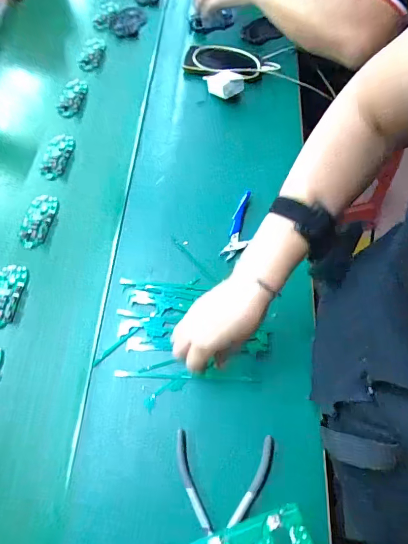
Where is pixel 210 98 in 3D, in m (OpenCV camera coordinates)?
(0.012, -0.335, 0.712)

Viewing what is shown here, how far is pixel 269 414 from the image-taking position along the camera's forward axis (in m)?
0.49

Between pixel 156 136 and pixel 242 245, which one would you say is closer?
pixel 242 245

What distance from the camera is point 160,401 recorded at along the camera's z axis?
1.534 ft

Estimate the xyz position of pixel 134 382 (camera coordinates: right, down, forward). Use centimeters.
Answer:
(-9.1, 14.4, 47.9)

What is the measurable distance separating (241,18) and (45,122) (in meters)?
0.44

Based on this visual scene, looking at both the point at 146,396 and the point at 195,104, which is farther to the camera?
the point at 195,104

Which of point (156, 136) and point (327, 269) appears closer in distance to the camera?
point (327, 269)

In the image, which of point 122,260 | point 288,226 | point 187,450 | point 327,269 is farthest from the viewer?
point 122,260

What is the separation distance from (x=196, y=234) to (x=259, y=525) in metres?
0.46

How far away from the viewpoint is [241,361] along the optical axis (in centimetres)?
49.8

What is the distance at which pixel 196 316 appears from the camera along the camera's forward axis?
0.41 metres

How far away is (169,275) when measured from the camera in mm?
547

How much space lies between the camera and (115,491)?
0.43 metres

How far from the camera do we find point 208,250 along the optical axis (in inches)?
24.33

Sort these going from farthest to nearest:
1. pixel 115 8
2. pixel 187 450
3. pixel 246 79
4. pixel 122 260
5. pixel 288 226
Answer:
pixel 115 8 → pixel 246 79 → pixel 122 260 → pixel 187 450 → pixel 288 226

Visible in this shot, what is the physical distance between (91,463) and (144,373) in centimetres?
12.1

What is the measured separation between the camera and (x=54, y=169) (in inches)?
24.99

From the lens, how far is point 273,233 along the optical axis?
1.238 ft

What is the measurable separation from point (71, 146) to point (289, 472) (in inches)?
24.61

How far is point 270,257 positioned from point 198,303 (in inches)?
3.98

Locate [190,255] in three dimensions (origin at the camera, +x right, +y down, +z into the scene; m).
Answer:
(-0.021, -0.026, 0.571)

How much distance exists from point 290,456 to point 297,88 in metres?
0.67
